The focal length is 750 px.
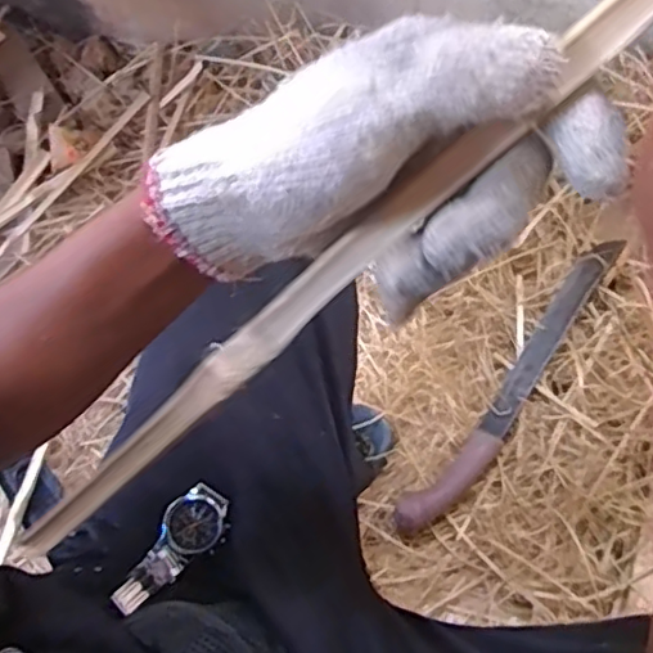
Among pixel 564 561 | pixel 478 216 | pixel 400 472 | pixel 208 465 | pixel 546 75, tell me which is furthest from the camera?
pixel 400 472

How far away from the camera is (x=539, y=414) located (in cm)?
80.9

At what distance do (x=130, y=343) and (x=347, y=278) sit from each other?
0.384ft

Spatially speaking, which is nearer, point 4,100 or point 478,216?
point 478,216

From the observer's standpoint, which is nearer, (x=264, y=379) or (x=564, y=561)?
(x=264, y=379)

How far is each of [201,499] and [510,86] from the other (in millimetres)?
374

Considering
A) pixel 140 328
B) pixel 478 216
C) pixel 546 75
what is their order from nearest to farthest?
pixel 546 75 < pixel 478 216 < pixel 140 328

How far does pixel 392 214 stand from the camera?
0.263 metres

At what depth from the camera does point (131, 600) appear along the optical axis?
468 mm

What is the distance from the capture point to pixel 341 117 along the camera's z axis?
218 mm

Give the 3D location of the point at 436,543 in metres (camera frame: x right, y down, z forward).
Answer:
(0.120, 0.235, 0.813)

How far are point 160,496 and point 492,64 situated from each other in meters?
0.394

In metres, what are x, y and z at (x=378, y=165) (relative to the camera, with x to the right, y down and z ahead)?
(0.016, -0.049, 0.225)

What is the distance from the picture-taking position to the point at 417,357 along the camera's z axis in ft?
2.909

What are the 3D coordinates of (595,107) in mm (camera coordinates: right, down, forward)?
(83, -67, 225)

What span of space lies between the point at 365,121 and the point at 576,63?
67 mm

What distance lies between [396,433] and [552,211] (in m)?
0.344

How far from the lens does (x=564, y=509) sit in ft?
2.546

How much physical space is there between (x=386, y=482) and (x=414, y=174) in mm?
626

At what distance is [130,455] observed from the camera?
35.3 cm

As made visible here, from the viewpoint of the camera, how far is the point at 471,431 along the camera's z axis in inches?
32.48

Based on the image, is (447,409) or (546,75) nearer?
(546,75)

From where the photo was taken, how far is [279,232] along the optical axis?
25.6cm
